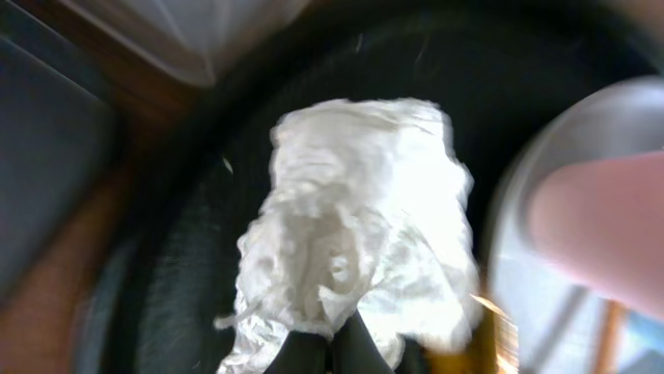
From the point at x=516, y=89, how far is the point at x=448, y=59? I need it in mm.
44mm

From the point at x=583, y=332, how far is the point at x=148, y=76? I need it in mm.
262mm

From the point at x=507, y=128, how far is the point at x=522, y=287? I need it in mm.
87mm

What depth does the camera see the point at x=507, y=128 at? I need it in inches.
7.0in

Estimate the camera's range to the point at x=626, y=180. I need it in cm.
13.2cm

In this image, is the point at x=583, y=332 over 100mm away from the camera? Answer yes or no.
yes

